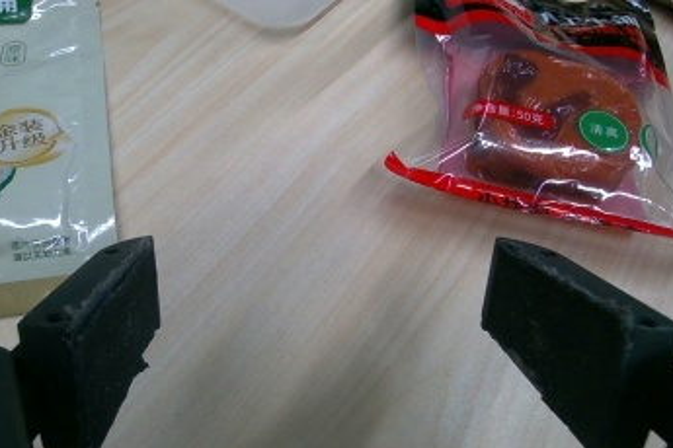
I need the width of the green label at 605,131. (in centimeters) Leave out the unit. 1.8
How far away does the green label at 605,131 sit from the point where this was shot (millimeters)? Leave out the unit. 152
